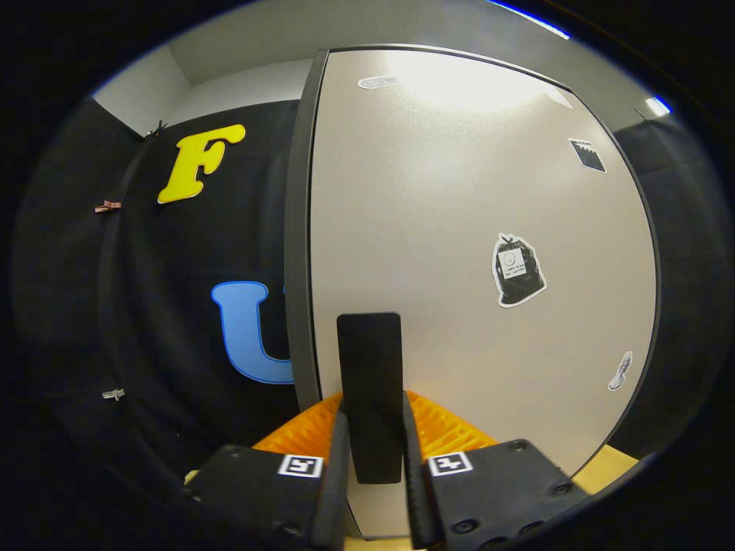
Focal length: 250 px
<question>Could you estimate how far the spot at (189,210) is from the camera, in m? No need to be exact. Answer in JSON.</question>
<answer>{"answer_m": 0.53}</answer>
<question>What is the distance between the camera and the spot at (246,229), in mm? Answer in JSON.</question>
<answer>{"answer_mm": 555}</answer>
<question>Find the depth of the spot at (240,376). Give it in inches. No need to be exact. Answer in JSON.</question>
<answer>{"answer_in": 20}</answer>
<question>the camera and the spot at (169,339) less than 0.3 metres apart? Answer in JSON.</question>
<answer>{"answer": false}</answer>
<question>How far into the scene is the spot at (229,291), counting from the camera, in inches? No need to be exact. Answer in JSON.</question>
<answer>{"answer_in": 21}</answer>
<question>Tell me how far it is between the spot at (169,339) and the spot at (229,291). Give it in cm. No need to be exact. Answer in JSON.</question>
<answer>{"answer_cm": 25}</answer>
